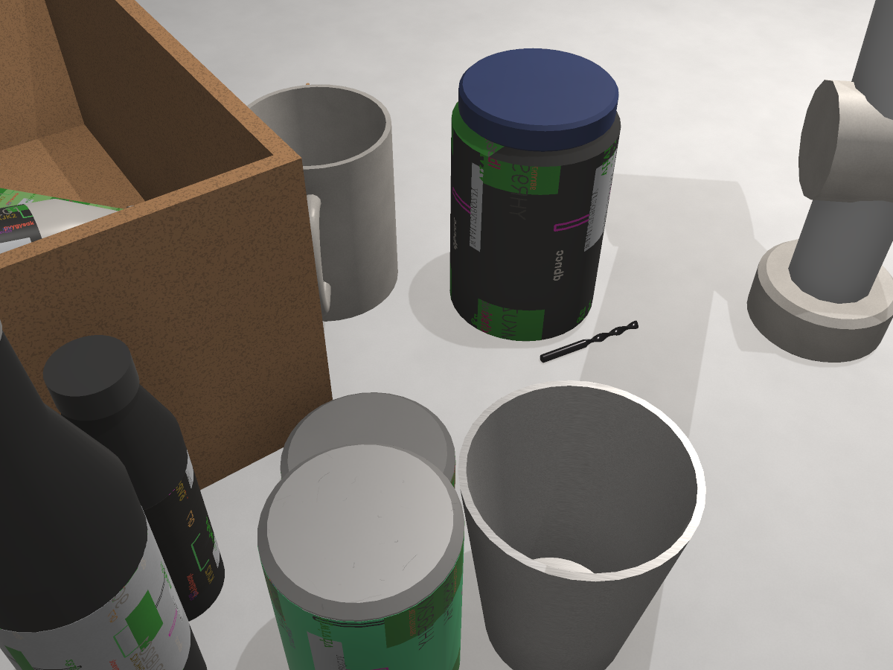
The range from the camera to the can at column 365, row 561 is 31 centimeters.
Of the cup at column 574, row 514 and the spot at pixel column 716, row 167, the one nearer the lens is the cup at column 574, row 514.
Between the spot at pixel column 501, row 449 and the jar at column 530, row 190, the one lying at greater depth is the jar at column 530, row 190.
